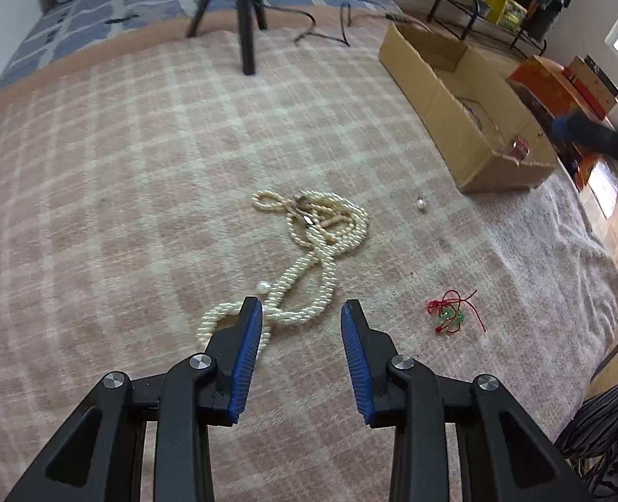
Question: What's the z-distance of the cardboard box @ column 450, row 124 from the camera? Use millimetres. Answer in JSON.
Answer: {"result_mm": 256}

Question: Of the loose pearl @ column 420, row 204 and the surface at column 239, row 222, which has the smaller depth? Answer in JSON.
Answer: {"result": "surface at column 239, row 222"}

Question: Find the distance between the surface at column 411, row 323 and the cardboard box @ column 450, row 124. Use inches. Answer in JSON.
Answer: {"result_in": 8.0}

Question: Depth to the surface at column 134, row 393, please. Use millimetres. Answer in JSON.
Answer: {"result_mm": 65}

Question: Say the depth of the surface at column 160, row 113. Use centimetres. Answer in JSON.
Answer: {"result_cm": 23.7}

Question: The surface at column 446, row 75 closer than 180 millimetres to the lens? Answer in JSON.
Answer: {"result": false}

